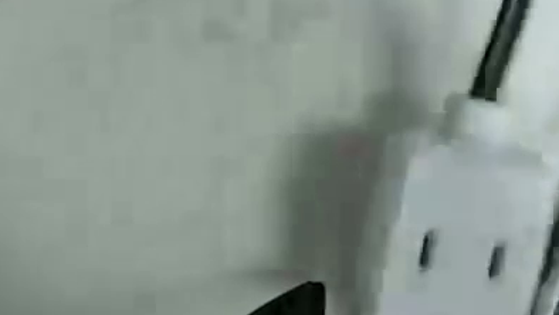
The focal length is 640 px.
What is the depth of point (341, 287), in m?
0.133
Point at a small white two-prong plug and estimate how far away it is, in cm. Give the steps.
Position in the image: (460, 223)
Edges: (365, 239), (537, 279)
Size in the image = √((537 − 365)² + (279 − 239)²) = 177 px
Physical size ≈ 3.3 cm
Depth = focal length × physical size / size in the image = 640 × 3.3 / 177 = 11.9 cm
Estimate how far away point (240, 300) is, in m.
0.132
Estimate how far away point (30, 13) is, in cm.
12.4
